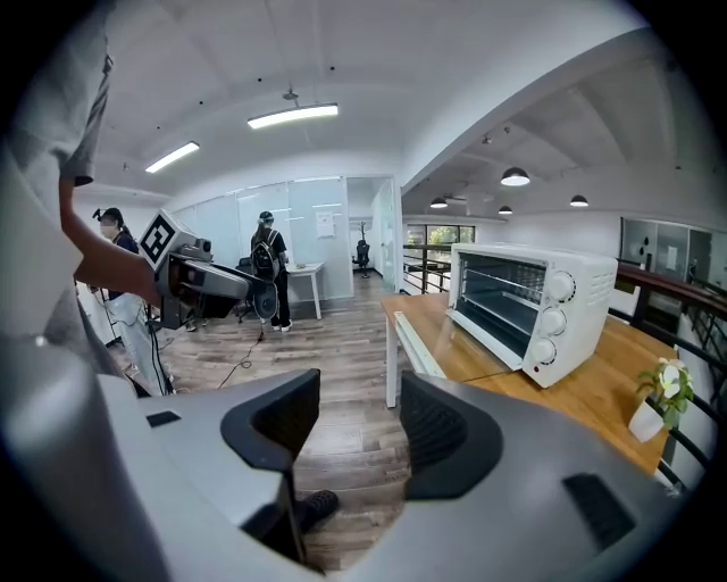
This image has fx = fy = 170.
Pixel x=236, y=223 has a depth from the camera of 2.95 meters.
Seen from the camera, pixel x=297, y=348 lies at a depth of 1.82 meters.
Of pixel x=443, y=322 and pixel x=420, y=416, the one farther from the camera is pixel x=443, y=322.
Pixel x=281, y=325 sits 2.28 meters from the camera.
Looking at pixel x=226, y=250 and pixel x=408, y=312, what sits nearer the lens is pixel x=408, y=312.
